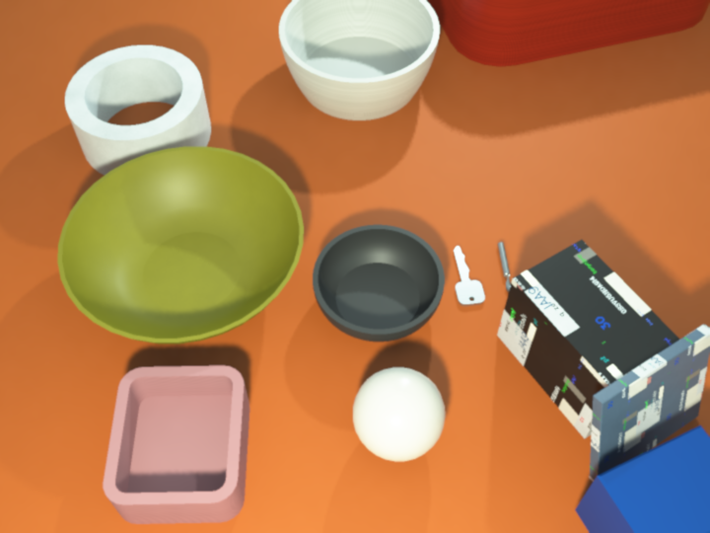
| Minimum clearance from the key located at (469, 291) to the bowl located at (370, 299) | 1.9 cm |
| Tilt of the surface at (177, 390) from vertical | 0 deg |
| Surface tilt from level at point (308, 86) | 76 deg |
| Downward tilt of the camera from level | 55 deg |
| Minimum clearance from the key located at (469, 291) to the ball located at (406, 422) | 8.2 cm |
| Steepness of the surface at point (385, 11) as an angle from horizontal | 76 deg |
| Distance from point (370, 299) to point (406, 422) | 12.4 cm |
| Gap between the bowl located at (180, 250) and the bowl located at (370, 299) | 1.4 cm |
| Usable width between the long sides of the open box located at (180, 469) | 6.4 cm |
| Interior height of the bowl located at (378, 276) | 2.5 cm |
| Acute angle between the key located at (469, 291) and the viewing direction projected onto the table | 8 deg |
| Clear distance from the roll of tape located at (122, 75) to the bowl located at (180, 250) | 1.4 cm |
